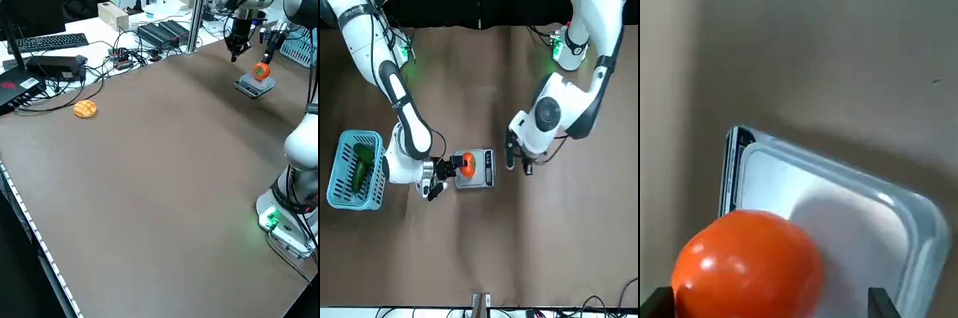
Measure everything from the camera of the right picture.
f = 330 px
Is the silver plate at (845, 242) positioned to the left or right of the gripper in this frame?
right
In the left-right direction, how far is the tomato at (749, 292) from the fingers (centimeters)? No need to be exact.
1 centimeter to the left
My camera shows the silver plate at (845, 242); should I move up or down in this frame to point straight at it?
up
